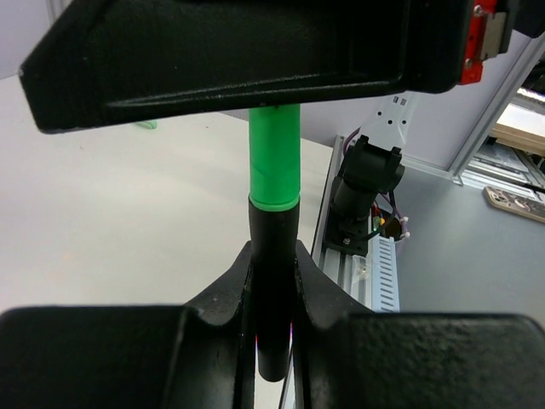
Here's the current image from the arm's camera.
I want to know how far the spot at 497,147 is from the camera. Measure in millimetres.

1004

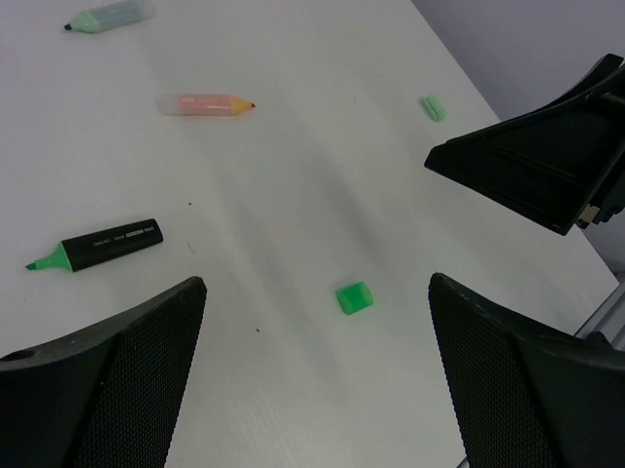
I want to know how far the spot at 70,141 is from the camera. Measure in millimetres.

348

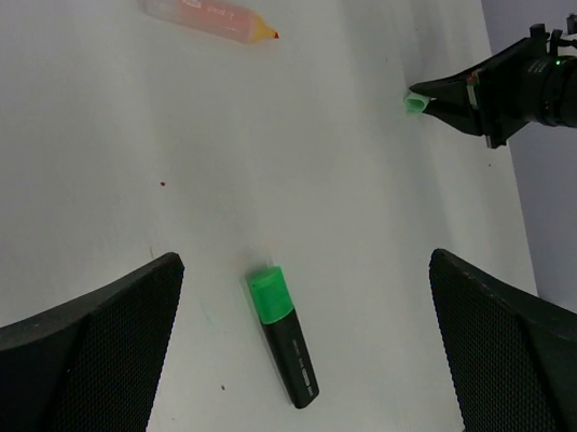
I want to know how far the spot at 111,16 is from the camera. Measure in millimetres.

250

